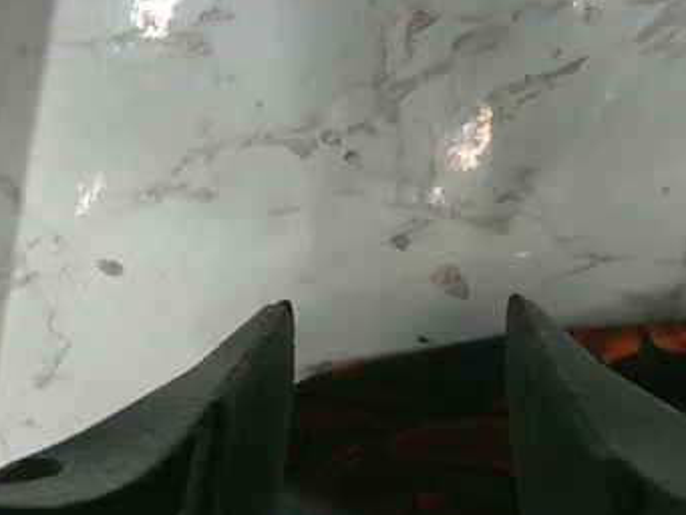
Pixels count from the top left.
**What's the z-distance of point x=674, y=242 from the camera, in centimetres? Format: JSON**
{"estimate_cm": 15.8}

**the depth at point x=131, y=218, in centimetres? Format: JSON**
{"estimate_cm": 16.8}

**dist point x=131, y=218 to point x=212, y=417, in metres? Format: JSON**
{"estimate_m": 0.085}

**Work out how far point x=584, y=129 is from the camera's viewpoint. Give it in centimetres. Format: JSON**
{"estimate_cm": 14.3}

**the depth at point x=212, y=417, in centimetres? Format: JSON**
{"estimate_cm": 9.3}

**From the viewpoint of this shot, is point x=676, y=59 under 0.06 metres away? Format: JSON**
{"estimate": false}

